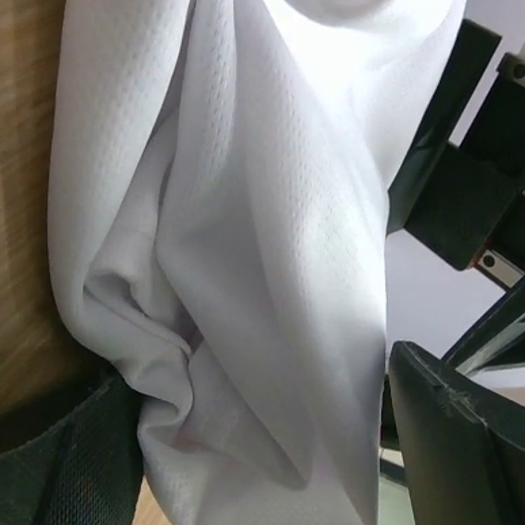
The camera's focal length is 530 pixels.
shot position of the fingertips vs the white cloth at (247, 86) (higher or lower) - lower
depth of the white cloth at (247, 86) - 0.09 meters
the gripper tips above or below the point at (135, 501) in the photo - above
